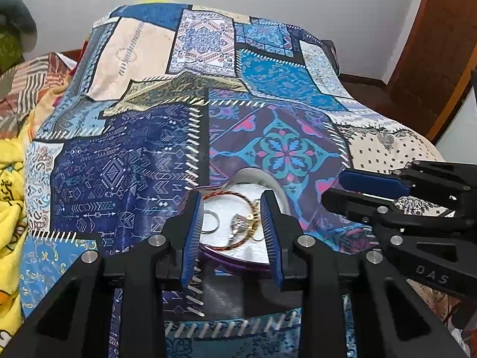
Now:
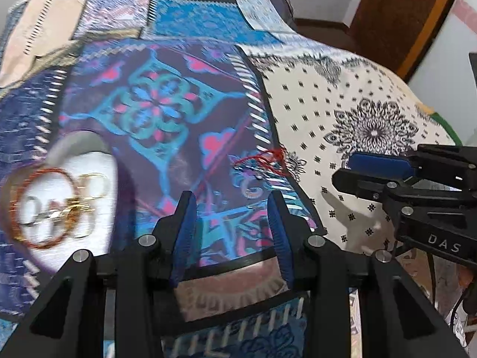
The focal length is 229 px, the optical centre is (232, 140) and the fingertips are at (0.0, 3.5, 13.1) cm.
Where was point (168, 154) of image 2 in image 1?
[297, 190]
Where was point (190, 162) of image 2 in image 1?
[311, 198]
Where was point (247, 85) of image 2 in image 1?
[340, 148]
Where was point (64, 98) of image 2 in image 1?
[209, 136]
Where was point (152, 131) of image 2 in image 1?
[286, 174]
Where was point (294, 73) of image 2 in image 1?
[365, 141]
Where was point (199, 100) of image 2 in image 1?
[315, 156]
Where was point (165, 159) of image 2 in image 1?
[296, 193]
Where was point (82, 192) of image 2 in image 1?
[257, 210]
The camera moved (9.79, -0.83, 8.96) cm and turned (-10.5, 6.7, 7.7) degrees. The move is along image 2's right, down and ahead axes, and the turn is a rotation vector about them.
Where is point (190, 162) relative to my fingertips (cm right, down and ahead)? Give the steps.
In image 1: (311, 198)
Lens distortion: too large to triangulate
Estimated depth ≈ 17.2 cm
Right of the camera = (x - centre x) · depth / focal length = (190 - 232) · 17.2 / 229 = -3.2 cm
Down from the camera = (y - centre y) · depth / focal length = (162 - 140) · 17.2 / 229 = 1.7 cm
Offset = (right, down, depth) - fingertips = (-3.2, 1.7, 17.2) - (0.0, 3.5, 13.1) = (-3.2, -1.8, 4.1) cm
Between the fingers? no
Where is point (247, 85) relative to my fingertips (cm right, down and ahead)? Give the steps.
In image 1: (340, 148)
Lens distortion: too large to triangulate
Estimated depth ≈ 21.8 cm
Right of the camera = (x - centre x) · depth / focal length = (247 - 232) · 21.8 / 229 = 1.4 cm
Down from the camera = (y - centre y) · depth / focal length = (85 - 140) · 21.8 / 229 = -5.2 cm
Offset = (right, down, depth) - fingertips = (1.4, -5.2, 21.8) - (0.0, 3.5, 13.1) = (1.4, -8.7, 8.7) cm
Between the fingers? no
